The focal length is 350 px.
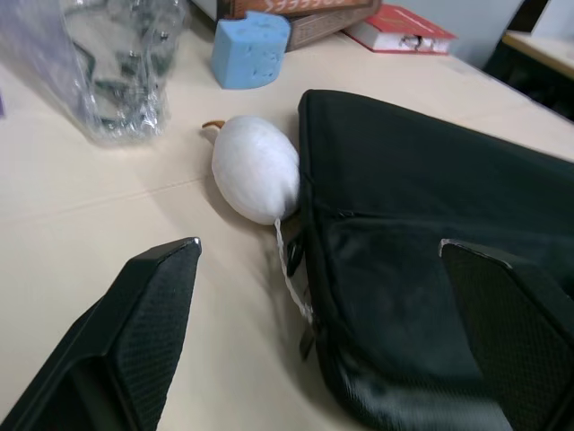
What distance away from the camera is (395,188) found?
23.9 cm

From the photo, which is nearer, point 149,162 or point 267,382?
point 267,382

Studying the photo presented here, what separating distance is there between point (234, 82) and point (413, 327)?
12.16 inches

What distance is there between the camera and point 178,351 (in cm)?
8.1

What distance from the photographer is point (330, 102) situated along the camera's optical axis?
1.053 feet

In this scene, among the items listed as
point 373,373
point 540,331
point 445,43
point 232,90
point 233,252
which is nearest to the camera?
point 540,331

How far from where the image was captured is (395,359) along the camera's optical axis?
0.473 feet

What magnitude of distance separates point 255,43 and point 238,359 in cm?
30.3

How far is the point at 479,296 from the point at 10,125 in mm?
304

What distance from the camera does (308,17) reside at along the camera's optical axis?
1.572ft

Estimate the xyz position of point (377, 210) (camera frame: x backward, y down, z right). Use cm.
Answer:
(-21.3, -0.2, 5.4)

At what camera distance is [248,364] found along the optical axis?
0.165 metres

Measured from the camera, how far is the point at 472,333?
3.35 inches

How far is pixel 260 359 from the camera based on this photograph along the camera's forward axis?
0.168 m

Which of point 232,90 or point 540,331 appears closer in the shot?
point 540,331

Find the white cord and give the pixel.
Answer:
(285,270)

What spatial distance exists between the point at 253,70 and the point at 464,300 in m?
0.348

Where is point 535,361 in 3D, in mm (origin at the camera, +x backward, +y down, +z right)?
(-64, 27, 46)
